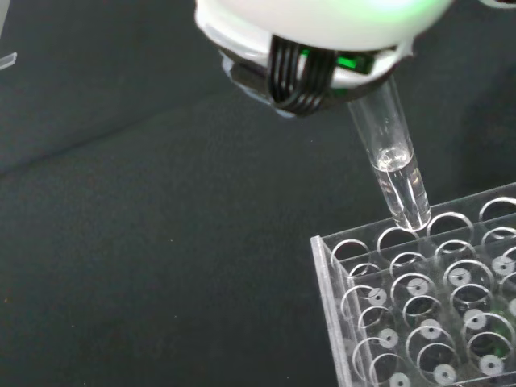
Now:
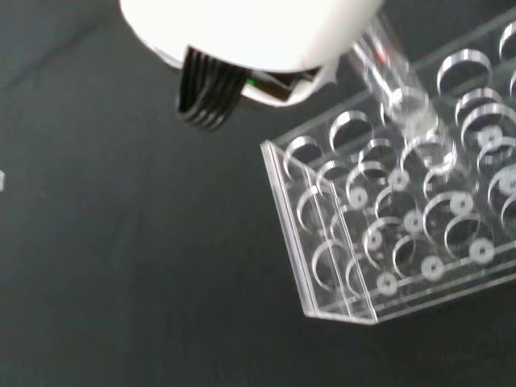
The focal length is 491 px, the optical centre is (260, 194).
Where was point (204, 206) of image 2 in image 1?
[188, 334]
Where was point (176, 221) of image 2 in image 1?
[155, 347]
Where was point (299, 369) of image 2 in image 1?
out of view
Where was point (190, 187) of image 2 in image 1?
[174, 312]
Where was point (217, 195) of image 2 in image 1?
[203, 324]
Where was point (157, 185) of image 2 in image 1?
[138, 306]
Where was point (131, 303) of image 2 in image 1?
out of view
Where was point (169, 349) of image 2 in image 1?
out of view
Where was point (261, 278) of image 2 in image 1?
out of view
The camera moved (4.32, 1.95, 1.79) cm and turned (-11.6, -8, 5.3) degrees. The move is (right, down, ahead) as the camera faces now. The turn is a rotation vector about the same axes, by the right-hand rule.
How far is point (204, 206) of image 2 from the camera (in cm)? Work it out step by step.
In image 1: (188, 334)
Lens distortion: small
Corrected for the turn = (188, 334) rotated by (11.6, 8, -5.3) degrees = (267, 233)
Disparity in x = 267 - 204 = 63 px
Pixels from centre = 267 - 260 = 7 px
Depth = (focal length * move right - pixels from centre * move ahead) / disparity = (491 * 4.32 - 7 * 1.79) / 63 = (2121.12 - 12.53) / 63 = 2108.59 / 63 = 33.5 cm
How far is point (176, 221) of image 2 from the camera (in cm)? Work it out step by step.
In image 1: (155, 347)
Lens distortion: small
Corrected for the turn = (155, 347) rotated by (11.6, 8, -5.3) degrees = (237, 247)
Disparity in x = 237 - 176 = 61 px
Pixels from centre = 237 - 260 = -23 px
Depth = (focal length * move right - pixels from centre * move ahead) / disparity = (491 * 4.32 - (-23) * 1.79) / 61 = (2121.12 - (-41.17)) / 61 = 2162.29 / 61 = 35.4 cm
